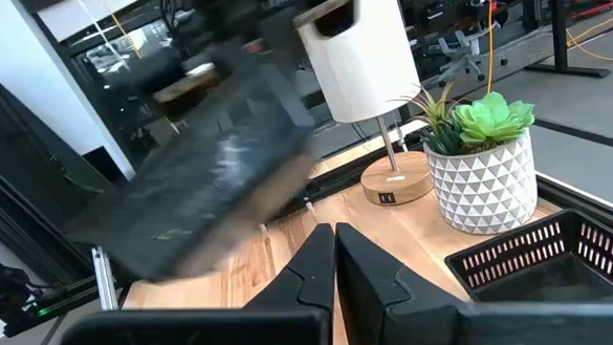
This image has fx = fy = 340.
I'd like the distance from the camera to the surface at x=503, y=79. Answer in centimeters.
The camera is 346.9 centimeters from the surface at x=503, y=79.

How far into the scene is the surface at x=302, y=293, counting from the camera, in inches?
The camera is 2.4 inches from the surface at x=302, y=293.

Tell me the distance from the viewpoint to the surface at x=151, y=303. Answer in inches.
It's roughly 24.5 inches from the lens.

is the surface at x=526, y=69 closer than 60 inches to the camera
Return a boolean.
false

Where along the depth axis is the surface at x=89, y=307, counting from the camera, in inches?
That's 27.3 inches.

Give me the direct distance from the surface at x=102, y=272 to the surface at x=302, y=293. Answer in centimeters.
The distance is about 74.6 centimeters.

